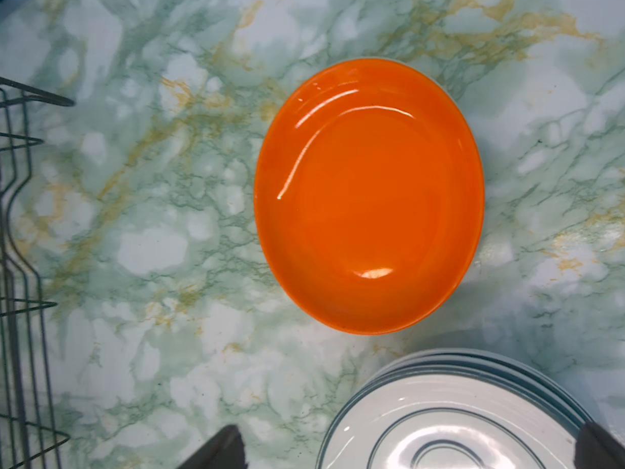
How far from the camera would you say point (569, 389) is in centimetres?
16.5

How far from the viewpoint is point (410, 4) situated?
8.26 inches

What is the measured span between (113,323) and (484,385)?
34.9cm

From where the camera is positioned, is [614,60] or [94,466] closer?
[614,60]

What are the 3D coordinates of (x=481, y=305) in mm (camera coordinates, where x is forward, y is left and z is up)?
(192, -104, -41)

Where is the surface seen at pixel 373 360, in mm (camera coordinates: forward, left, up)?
(235, -44, -84)

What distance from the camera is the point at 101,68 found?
1.209 feet

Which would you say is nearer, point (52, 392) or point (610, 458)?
point (610, 458)

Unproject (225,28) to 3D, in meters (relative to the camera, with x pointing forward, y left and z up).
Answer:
(0.292, 0.060, 0.145)

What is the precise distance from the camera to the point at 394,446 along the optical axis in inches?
7.78

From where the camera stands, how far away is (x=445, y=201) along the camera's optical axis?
190mm

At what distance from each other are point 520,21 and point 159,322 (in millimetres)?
357

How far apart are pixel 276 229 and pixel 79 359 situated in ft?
0.955

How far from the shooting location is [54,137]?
0.410 metres

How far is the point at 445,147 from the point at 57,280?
40.9 centimetres

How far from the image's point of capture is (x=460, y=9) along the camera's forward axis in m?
0.193

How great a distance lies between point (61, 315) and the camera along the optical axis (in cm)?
42.5

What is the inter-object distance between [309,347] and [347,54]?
0.648ft

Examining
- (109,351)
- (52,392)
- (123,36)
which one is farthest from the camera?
(52,392)

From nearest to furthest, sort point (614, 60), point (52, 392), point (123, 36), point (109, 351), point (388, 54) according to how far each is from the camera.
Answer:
point (614, 60), point (388, 54), point (123, 36), point (109, 351), point (52, 392)

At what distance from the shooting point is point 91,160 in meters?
0.385

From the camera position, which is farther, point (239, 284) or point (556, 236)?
point (239, 284)

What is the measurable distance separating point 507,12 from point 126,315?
1.270 feet
